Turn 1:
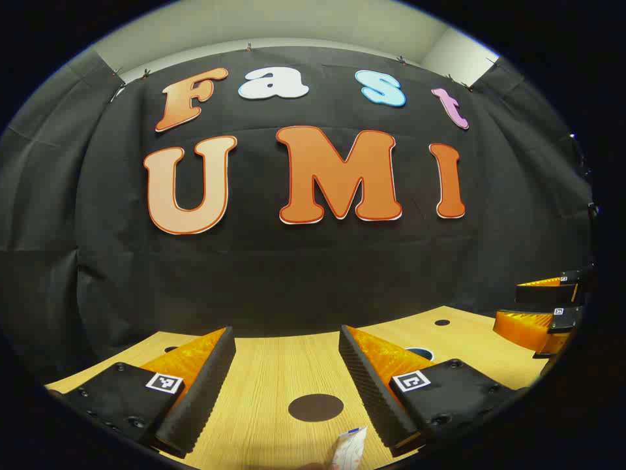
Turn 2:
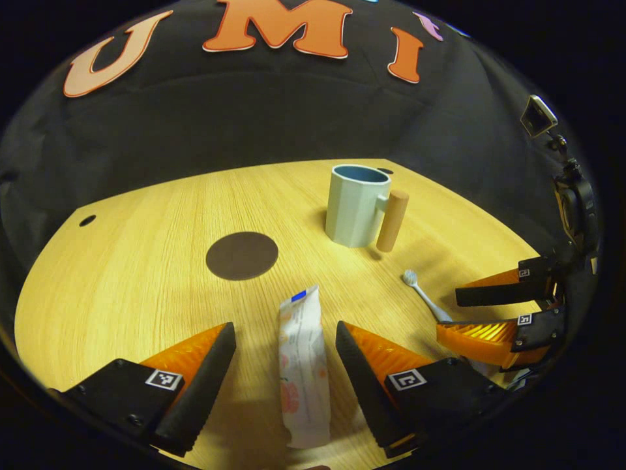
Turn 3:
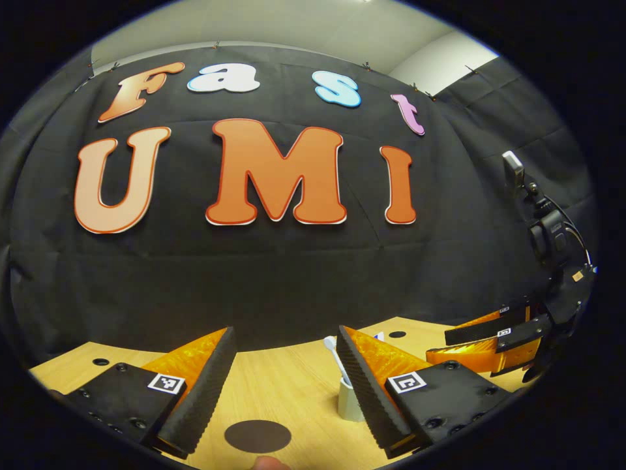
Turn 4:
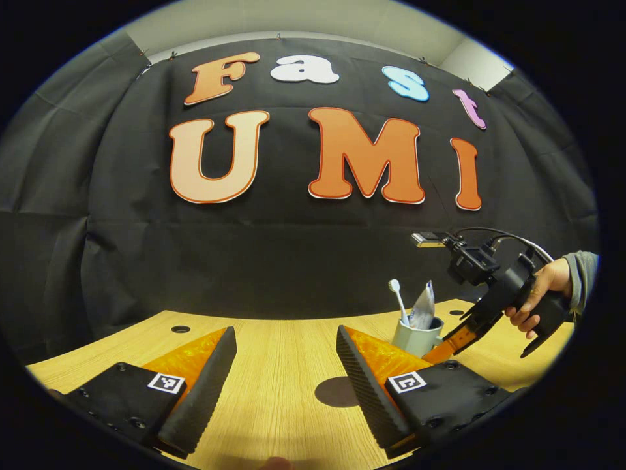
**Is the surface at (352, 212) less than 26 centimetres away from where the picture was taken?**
No

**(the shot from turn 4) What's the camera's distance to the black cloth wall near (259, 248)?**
Estimated at 55.2 centimetres.

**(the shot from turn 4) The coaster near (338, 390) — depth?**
It's about 26.8 centimetres away.

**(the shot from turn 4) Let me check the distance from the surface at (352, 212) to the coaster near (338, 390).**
My estimate is 49.5 centimetres.

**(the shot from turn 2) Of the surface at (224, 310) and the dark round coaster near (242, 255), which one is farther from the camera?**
The dark round coaster near (242, 255).

